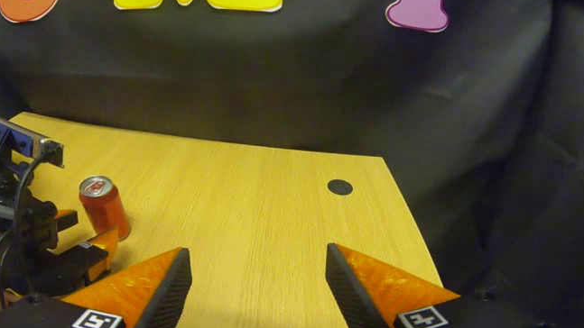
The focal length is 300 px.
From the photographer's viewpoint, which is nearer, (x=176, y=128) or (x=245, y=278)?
(x=245, y=278)

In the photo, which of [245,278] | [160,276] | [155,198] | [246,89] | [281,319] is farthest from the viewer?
[246,89]

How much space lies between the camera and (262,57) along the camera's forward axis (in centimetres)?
52.7

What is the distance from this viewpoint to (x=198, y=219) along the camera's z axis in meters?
0.48

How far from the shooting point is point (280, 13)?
18.46 inches

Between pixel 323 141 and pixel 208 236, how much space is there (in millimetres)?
377

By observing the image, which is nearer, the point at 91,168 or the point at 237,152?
the point at 91,168

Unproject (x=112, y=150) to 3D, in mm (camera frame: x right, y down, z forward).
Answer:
(-426, -22, 593)

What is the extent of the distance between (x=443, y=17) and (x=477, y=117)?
0.32m

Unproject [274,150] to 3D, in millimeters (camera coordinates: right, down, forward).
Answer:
(-42, -39, 718)

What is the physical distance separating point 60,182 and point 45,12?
18.31 inches

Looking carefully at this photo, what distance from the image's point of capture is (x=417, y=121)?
0.65 m

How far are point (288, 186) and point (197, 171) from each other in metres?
0.20

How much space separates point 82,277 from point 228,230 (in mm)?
285

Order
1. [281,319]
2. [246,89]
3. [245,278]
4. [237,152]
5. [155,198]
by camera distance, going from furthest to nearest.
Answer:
[237,152], [246,89], [155,198], [245,278], [281,319]

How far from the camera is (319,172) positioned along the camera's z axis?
2.178 ft

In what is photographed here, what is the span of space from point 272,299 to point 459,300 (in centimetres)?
34.2

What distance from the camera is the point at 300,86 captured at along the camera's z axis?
581 millimetres

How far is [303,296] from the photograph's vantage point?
384 mm

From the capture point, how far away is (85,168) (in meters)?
0.52

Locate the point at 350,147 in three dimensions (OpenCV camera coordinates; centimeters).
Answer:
(14.7, -4.4, 70.7)

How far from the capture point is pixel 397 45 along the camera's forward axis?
520 millimetres

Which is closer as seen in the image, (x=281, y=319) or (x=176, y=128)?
(x=281, y=319)
